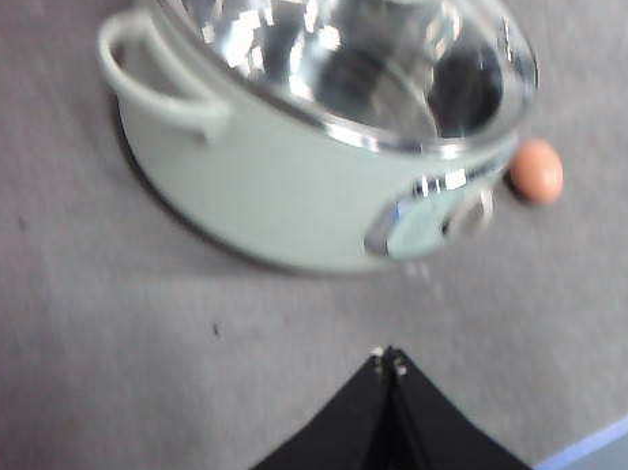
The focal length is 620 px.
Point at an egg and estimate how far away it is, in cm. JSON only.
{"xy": [537, 169], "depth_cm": 53.2}
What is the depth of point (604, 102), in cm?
69.6
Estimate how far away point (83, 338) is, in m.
0.328
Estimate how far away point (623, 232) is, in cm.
57.4
